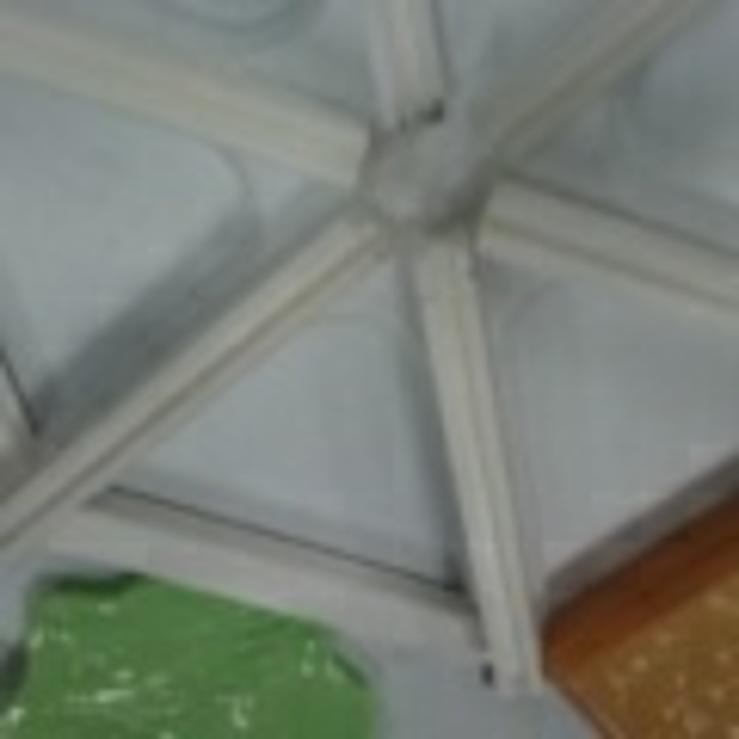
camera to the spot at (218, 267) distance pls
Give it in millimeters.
Depth: 143 millimeters.
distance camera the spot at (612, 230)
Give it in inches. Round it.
Roughly 5 inches.
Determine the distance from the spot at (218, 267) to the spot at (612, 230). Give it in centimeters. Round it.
It comes to 6 centimeters.
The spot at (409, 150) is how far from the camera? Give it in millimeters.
It's about 121 millimeters away.
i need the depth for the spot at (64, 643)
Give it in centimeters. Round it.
17 centimeters or so.
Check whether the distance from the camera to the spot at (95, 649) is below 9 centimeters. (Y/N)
N
